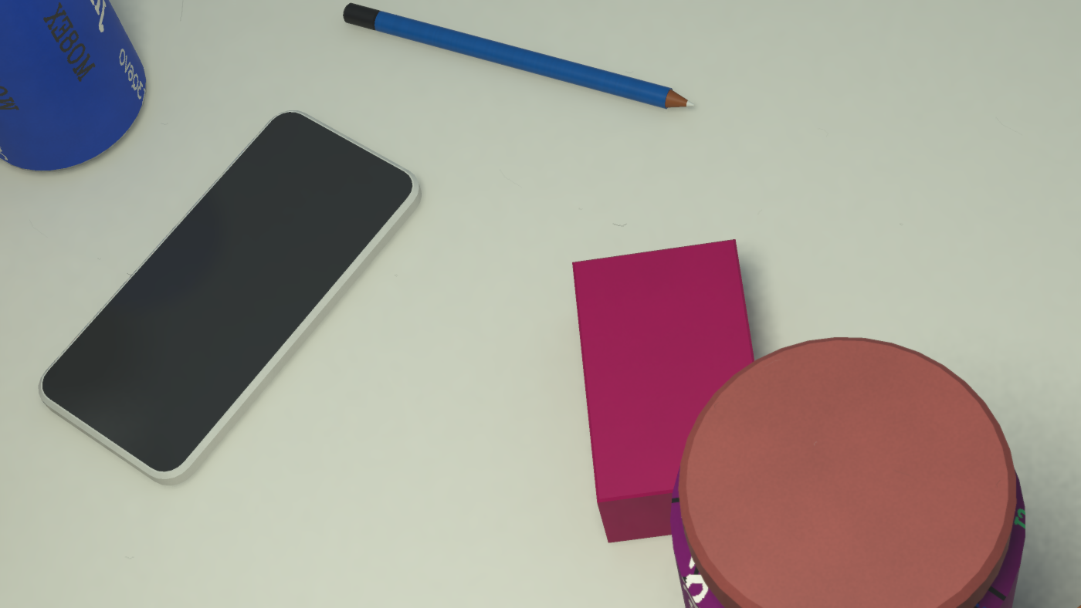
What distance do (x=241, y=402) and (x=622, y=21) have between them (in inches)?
7.99

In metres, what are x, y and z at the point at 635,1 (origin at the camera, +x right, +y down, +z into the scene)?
(0.036, -0.114, 0.725)

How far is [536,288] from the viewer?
0.668 meters

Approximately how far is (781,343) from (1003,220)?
0.290 ft

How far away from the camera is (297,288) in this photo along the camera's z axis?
2.205 feet

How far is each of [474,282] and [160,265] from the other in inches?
4.44

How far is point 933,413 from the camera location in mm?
455

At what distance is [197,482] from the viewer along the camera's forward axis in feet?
2.129

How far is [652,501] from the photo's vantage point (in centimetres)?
59.1

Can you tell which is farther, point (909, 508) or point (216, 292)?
point (216, 292)

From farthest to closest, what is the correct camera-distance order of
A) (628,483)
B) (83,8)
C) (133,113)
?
(133,113) → (83,8) → (628,483)

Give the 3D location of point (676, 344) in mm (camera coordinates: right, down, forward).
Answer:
(43, 13, 612)

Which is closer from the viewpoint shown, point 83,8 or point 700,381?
point 700,381

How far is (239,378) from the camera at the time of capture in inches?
25.87

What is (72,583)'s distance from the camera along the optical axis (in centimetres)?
63.6

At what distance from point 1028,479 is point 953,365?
46mm

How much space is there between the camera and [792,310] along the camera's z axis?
65.0 cm
